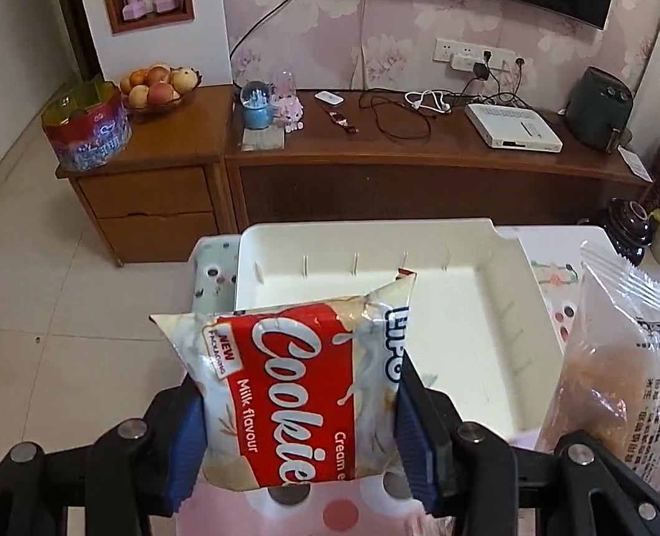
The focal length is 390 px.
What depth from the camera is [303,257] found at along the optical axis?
0.433 m

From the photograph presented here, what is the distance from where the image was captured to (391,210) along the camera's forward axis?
1293mm

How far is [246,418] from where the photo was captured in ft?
0.302

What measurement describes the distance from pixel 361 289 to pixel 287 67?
3.500 ft

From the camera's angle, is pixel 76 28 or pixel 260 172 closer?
pixel 260 172

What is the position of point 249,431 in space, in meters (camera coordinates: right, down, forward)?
(-0.020, 0.043, 0.093)

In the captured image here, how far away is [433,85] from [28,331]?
1.743 m

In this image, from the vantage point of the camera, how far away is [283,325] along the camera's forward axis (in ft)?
0.298

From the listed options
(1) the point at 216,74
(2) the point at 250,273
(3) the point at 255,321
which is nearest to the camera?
(3) the point at 255,321

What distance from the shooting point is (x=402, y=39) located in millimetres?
1142

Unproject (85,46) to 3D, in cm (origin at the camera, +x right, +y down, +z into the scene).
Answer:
(-165.0, -153.7, 192.6)

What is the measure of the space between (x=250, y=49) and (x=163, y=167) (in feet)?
1.850

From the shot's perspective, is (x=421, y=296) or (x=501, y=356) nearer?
(x=501, y=356)

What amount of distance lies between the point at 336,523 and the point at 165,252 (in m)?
1.080

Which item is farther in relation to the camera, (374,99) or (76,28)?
(76,28)

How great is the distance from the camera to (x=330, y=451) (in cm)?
9.9

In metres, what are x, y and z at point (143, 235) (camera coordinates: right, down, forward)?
(-0.586, -0.101, 1.111)

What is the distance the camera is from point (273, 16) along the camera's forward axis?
1046 mm

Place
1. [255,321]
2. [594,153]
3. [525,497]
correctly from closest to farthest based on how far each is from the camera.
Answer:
1. [525,497]
2. [255,321]
3. [594,153]

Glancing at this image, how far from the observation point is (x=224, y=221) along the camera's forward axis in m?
1.090

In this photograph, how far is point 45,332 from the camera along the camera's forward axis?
3.435 feet

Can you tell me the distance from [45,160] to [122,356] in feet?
4.432

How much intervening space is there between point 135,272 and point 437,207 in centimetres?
107.2
